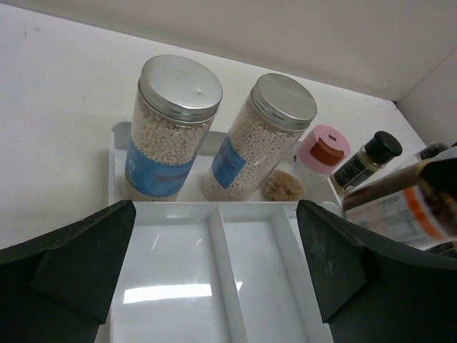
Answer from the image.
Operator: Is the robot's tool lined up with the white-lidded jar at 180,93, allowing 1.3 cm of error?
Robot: Nope.
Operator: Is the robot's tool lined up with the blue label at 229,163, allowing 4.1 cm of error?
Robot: Nope.
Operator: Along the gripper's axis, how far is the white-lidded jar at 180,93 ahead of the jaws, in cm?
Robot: Approx. 7.5 cm.
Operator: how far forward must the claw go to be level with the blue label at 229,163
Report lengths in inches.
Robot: 3.9 in ahead.
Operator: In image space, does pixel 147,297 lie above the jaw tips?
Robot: Nope.
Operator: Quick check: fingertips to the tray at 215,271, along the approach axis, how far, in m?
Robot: About 0.019 m.
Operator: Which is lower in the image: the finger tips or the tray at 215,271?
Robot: In the image, the tray at 215,271 appears lower than the finger tips.
